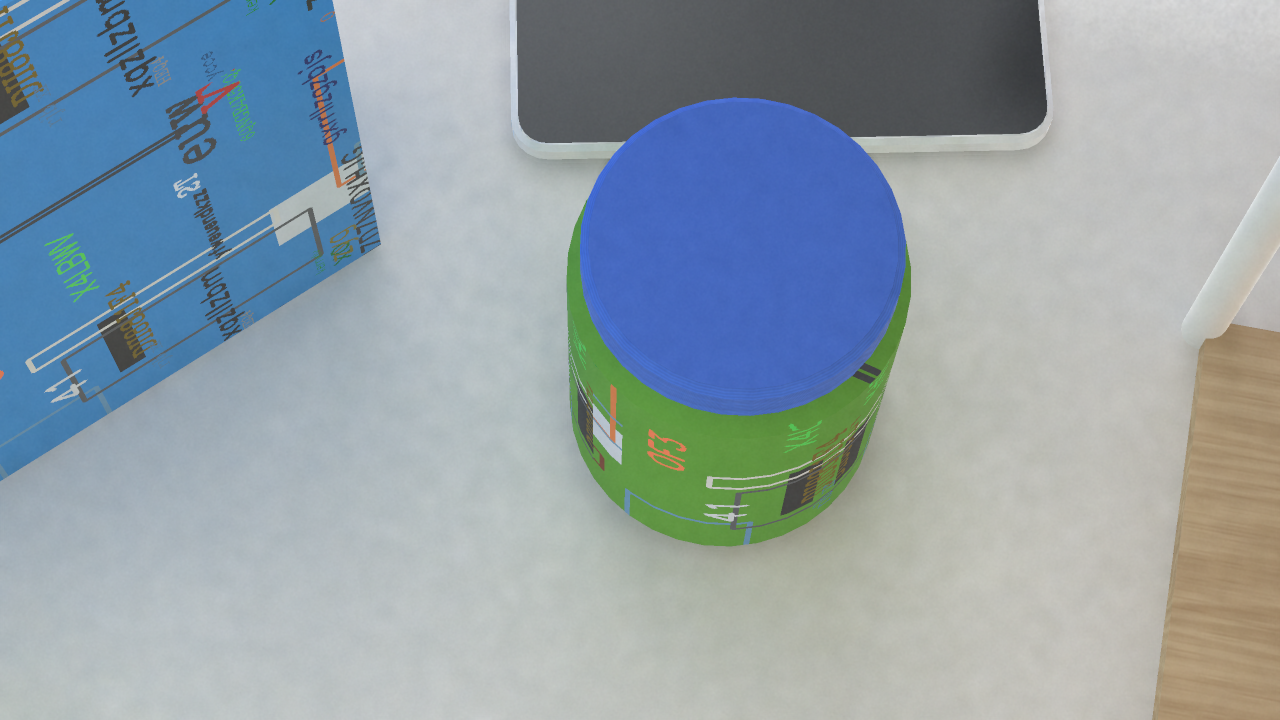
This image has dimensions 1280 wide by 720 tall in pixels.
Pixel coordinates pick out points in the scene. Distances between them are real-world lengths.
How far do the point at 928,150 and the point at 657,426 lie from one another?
16.2 cm

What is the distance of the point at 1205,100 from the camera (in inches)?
29.63

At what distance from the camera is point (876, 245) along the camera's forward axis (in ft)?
2.00

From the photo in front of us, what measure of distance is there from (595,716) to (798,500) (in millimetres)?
78

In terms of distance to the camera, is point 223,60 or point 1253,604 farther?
point 1253,604

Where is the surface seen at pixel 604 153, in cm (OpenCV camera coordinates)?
(-1.0, -5.7, 73.9)

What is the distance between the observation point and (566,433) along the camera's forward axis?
716 mm

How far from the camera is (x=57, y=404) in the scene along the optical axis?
69.0 cm

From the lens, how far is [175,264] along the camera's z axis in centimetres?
66.3

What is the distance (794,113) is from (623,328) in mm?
67

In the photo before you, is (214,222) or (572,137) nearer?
(214,222)

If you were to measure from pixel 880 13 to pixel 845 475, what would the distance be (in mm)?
142

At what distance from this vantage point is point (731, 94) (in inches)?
29.21

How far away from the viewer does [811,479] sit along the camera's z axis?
66.2 centimetres

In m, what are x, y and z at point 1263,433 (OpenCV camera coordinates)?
(0.166, 0.020, 0.710)

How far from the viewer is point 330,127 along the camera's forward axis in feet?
2.14

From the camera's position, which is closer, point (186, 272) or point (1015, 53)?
point (186, 272)
